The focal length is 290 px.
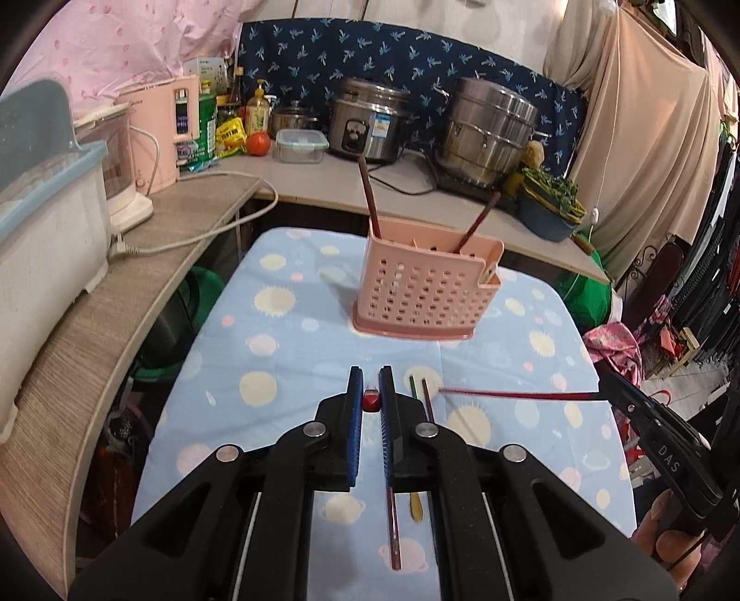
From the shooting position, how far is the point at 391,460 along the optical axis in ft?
0.227

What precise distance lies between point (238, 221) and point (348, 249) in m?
0.213

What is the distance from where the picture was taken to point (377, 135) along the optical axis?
743mm

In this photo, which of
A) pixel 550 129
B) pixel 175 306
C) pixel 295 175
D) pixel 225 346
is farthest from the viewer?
pixel 550 129

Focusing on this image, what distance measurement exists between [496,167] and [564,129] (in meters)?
0.529

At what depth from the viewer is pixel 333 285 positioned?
17.80 inches

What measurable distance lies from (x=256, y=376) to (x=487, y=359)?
0.320 metres

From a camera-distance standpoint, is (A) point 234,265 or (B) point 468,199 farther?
(B) point 468,199

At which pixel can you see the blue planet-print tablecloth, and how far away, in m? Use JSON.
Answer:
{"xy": [287, 351], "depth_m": 0.346}

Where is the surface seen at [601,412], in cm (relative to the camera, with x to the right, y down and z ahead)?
(40.5, 19.8, 34.5)

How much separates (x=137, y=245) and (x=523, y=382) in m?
0.629

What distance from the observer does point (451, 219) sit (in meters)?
0.646

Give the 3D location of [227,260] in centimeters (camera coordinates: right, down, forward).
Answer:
(-36.8, -10.1, 66.3)

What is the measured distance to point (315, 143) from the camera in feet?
2.287

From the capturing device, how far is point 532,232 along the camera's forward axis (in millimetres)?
750

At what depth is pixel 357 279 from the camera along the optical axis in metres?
0.474

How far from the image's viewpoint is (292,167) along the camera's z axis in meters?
0.696

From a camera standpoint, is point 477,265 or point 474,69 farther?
point 474,69
